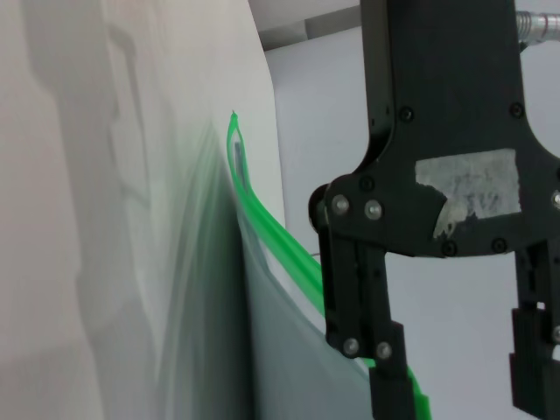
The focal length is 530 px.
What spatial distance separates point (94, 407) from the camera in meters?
0.160

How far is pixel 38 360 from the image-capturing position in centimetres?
13.8

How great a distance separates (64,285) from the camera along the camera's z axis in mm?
154

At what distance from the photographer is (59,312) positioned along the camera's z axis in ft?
0.493

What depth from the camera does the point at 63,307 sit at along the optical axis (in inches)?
5.98

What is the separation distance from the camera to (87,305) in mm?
164

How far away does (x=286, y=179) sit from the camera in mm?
654

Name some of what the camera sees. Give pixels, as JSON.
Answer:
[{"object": "zipper", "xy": [271, 237]}]
